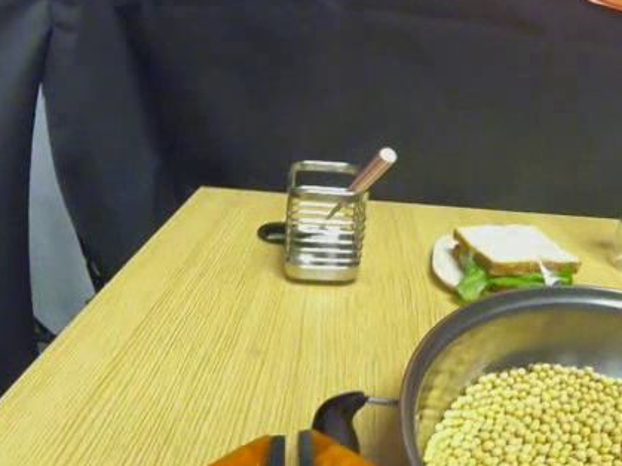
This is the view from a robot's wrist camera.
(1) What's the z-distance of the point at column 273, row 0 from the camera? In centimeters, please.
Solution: 62.9 centimeters or so.
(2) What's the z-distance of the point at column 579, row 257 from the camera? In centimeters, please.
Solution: 52.8 centimeters or so.
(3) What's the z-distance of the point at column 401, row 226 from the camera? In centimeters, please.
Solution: 57.5 centimeters or so.
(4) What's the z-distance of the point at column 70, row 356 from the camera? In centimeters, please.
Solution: 28.2 centimeters or so.
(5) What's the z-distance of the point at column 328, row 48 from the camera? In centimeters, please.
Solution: 65.2 centimeters or so.
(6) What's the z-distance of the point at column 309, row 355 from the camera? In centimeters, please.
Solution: 32.0 centimeters or so.
